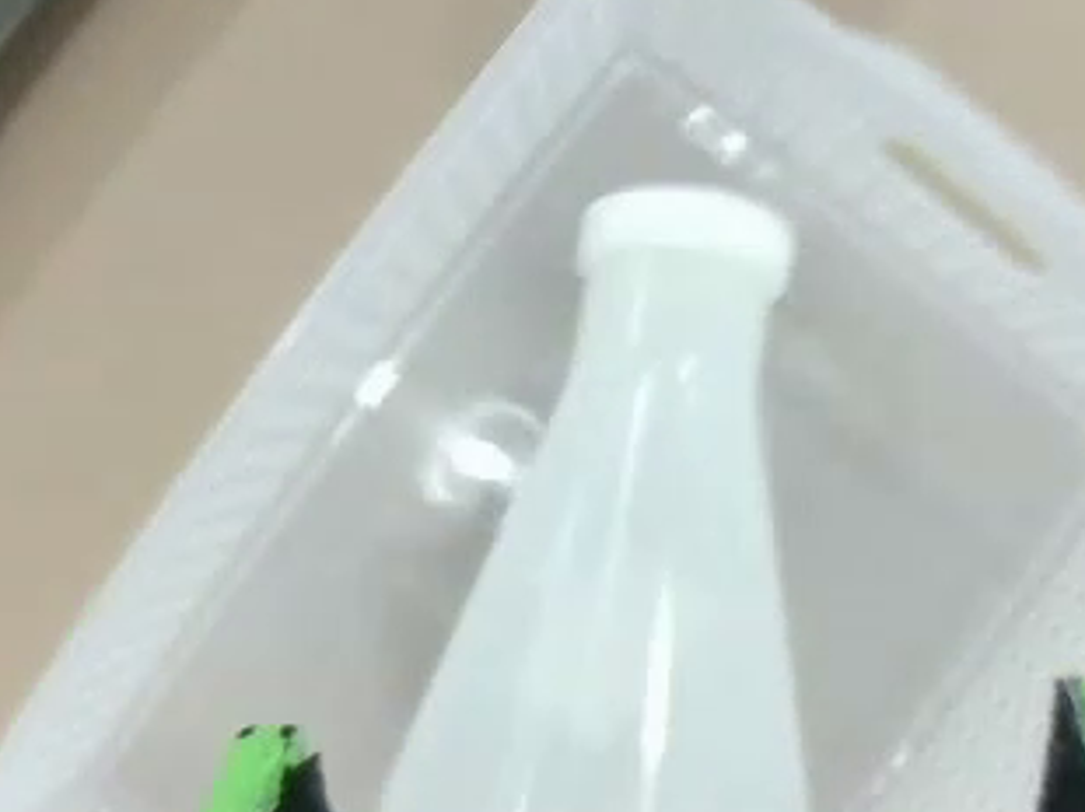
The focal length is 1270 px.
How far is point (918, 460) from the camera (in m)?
0.349
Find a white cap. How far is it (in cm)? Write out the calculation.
Pixel: (673, 215)
Edges: (584, 224), (793, 240)
Span in pixels = √((793 - 584)² + (240 - 224)²) = 210 px
Physical span ≈ 4.9 cm
Distance from the camera = focal length × physical span / span in pixels = 1270 × 4.9 / 210 = 29.6 cm
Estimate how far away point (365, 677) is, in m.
0.337
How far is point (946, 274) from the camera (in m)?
0.336
